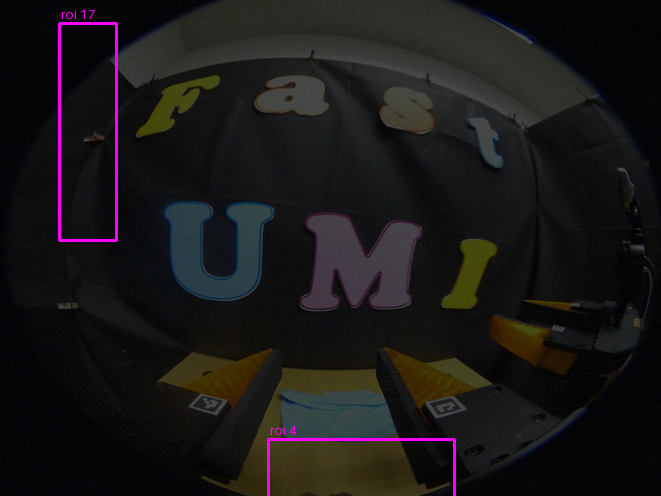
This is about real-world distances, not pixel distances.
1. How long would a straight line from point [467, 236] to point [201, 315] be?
Roughly 0.905 meters.
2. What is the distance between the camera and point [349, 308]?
Roughly 0.633 meters.
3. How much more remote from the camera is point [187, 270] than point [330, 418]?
Roughly 0.124 meters.
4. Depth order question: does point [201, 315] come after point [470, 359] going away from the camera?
No.
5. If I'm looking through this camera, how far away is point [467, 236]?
Roughly 0.631 meters.
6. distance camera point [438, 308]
Roughly 0.659 meters.
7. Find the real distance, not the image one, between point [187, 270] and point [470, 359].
Roughly 1.142 meters.
